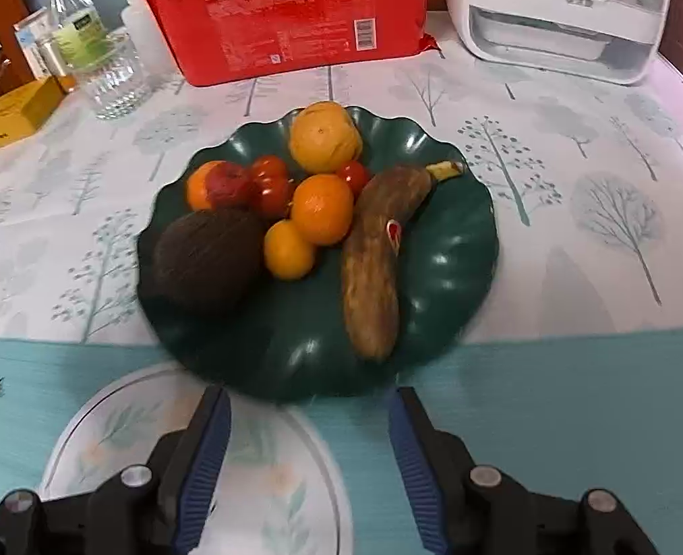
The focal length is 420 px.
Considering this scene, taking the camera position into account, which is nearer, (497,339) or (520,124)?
(497,339)

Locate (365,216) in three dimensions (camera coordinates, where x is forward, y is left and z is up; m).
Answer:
(0.243, -0.015, 0.036)

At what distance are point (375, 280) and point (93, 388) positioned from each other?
202 millimetres

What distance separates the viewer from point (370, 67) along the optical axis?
41.5cm

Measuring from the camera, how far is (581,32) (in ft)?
1.113

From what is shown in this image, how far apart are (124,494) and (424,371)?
0.610 ft

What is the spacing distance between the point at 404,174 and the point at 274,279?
10.9 cm

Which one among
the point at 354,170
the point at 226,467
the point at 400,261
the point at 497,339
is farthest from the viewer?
the point at 354,170

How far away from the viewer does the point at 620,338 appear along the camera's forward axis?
224 mm

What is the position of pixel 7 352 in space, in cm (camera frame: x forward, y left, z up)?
(25.7, 27.8, -6.1)

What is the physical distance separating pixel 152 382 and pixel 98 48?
1.673 ft

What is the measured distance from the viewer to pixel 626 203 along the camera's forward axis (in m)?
0.282

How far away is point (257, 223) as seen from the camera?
0.251 m

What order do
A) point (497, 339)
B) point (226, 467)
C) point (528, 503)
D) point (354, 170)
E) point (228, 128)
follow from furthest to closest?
point (228, 128), point (354, 170), point (497, 339), point (226, 467), point (528, 503)

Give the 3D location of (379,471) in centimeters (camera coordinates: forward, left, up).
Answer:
(20.1, -2.2, -10.2)

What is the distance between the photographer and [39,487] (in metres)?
0.197

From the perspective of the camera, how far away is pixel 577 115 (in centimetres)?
34.8

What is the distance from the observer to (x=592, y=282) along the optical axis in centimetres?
24.8

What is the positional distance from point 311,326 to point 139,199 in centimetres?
20.9

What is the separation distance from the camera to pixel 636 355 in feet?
0.711

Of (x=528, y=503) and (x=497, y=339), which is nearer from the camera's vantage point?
(x=528, y=503)

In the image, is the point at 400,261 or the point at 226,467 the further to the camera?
the point at 400,261

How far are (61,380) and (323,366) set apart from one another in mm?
195
